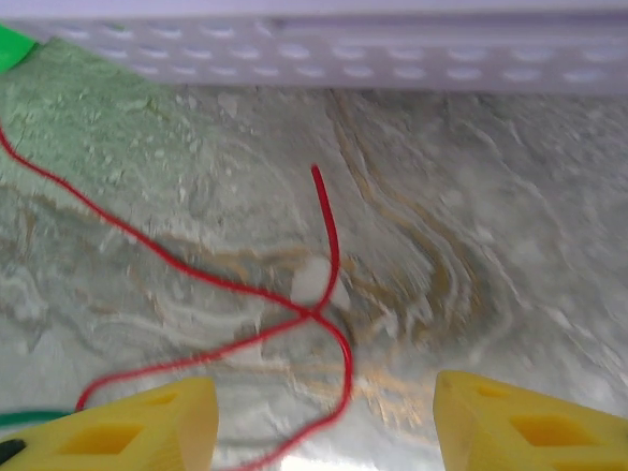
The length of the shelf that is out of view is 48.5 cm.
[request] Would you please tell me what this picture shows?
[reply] A red cord lies crossed over itself on a marbled grey surface, with a pale purple perforated object along the top and two yellow gripper fingers at the bottom.
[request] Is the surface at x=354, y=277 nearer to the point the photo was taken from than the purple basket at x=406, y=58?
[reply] no
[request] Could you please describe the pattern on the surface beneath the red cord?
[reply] It has a marbled, stone-like pattern of grey with swirling brown and white veins.
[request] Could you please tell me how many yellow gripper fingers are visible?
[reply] There are two yellow gripper fingers visible.
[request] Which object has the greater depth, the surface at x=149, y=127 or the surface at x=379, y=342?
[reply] the surface at x=149, y=127
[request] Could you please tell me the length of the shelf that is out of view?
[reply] The shelf that is out of view is 48.5 cm long.
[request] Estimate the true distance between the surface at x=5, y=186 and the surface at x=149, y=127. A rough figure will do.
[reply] approx. 78 millimetres
